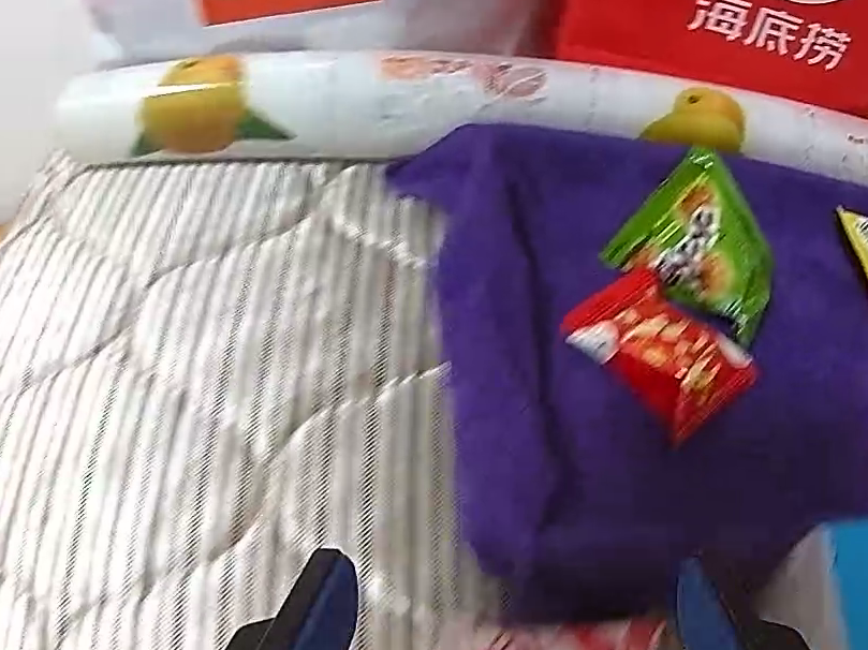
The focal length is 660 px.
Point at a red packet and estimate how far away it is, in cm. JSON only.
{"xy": [659, 353], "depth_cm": 24.9}
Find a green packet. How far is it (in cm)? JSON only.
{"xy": [696, 246], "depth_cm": 26.4}
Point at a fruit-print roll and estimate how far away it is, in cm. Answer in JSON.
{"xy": [315, 101], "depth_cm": 27.2}
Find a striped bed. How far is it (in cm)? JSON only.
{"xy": [133, 401], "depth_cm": 22.9}
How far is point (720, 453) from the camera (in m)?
0.253
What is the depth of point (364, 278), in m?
0.279
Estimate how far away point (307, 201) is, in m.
0.299
